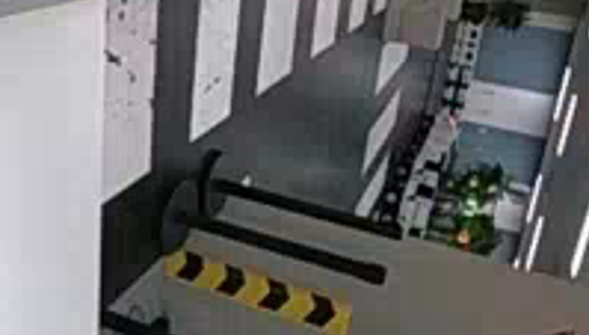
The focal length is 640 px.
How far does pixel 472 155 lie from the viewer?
1529.9 cm

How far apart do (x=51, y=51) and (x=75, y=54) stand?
33 mm

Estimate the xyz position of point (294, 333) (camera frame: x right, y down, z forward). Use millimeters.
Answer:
(-10, 661, 2691)

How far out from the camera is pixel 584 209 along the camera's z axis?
9.069 meters

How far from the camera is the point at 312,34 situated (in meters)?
4.022

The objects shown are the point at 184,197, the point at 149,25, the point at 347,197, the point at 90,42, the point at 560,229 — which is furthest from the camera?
the point at 560,229

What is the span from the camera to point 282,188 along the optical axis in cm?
429.0

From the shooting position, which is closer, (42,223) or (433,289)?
(42,223)

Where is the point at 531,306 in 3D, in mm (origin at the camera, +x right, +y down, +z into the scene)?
(965, 564, 2851)

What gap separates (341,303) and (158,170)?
90.3cm

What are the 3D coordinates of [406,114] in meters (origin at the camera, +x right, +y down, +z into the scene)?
(1.702, -0.846, 10.126)

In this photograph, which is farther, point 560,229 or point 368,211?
point 560,229

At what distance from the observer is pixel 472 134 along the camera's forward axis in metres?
15.195

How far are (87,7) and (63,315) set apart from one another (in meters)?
0.317

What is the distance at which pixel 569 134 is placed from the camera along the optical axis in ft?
38.819

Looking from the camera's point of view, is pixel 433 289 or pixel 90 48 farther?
pixel 433 289

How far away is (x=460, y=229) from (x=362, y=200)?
385.5 cm

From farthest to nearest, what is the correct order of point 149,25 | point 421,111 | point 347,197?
point 421,111
point 347,197
point 149,25

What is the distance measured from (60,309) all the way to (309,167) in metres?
4.248

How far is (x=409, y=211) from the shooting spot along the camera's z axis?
390.06 inches

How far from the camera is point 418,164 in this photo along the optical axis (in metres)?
10.667

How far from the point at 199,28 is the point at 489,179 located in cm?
938.5

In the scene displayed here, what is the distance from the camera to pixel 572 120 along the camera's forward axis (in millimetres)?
11685
